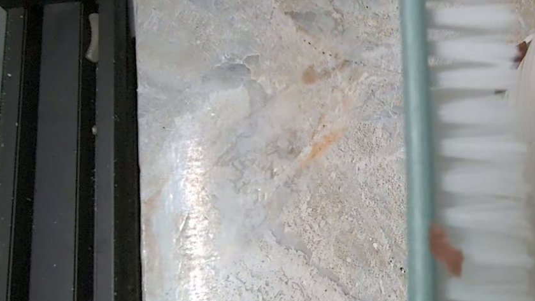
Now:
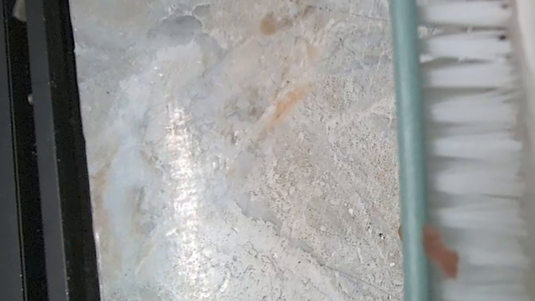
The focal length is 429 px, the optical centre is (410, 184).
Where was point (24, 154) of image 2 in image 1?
[85, 179]
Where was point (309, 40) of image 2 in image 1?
[345, 90]
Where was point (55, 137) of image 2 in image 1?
[114, 165]
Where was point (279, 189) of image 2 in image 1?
[311, 221]
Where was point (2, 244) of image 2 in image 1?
[58, 259]
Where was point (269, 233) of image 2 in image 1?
[300, 261]
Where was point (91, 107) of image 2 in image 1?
[148, 140]
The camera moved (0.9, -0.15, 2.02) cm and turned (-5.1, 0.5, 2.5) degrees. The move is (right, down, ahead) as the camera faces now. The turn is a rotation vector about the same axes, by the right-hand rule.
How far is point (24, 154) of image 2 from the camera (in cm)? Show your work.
Match in image 1: (85, 179)
Lens distortion: small
With the camera's turn undone = (85, 179) rotated by (5.1, -0.5, -2.5) degrees = (77, 155)
Disparity in x = 77 - 24 = 53 px
Pixels from centre = 77 - 410 = -333 px
Depth = (focal length · move right - pixels from centre · move ahead) / disparity = (429 · 0.9 - (-333) · 2.02) / 53 = (386.1 - (-672.66)) / 53 = 1058.76 / 53 = 20.0 cm
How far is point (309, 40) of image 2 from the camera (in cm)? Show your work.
Match in image 1: (345, 90)
Lens distortion: small, but non-square pixels can throw off triangulation
Depth by eye ≈ 21.1 cm
